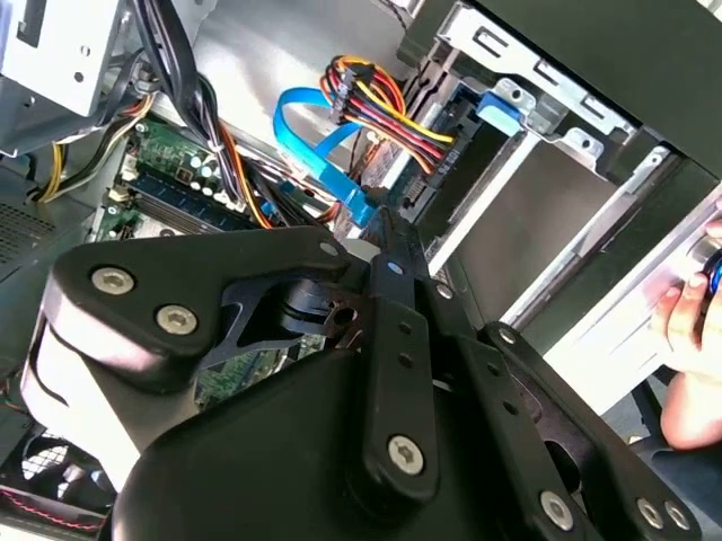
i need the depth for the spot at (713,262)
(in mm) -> 367 millimetres.
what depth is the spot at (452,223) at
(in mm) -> 200 millimetres.
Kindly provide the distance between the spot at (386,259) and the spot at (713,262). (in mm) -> 372 millimetres.
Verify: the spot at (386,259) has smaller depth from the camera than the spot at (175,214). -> Yep.
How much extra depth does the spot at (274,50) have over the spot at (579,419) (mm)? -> 204 millimetres.
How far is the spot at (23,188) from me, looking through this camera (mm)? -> 330 millimetres.
